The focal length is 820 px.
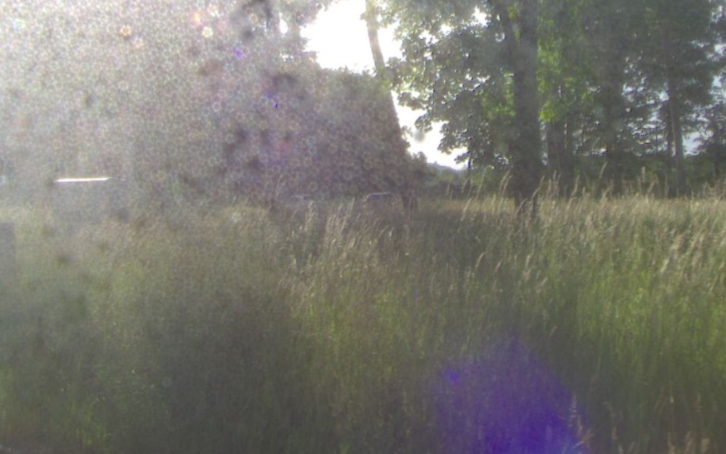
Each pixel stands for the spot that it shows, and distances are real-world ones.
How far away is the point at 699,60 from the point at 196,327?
42798 mm

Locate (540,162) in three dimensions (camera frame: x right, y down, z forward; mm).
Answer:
(3989, -1400, 18420)

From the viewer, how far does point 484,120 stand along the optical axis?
21.0 meters

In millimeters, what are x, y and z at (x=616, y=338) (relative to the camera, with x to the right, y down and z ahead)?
(1314, 558, 4267)

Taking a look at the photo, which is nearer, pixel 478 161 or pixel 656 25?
pixel 656 25

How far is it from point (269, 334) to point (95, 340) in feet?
3.63

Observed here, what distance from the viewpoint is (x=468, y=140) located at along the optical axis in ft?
70.5

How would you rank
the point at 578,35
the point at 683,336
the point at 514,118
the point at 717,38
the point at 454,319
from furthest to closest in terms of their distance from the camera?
the point at 717,38
the point at 514,118
the point at 578,35
the point at 454,319
the point at 683,336

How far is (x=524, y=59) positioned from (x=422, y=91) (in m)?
2.69

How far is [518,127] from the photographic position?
60.3 ft

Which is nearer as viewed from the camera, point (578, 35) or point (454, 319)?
point (454, 319)

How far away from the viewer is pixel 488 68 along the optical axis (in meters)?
19.3

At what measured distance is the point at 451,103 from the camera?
18365mm

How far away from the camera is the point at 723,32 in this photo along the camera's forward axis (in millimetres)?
43369

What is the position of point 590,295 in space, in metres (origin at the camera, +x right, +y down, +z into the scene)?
(1.24, 0.36, 4.47)

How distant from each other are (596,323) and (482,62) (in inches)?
556

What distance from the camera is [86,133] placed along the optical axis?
2114 inches

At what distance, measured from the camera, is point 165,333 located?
476 cm

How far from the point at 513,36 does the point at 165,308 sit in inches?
598

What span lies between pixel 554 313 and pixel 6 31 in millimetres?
23084

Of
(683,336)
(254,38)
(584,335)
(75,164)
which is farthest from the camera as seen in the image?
(75,164)

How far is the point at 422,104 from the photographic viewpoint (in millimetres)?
20199
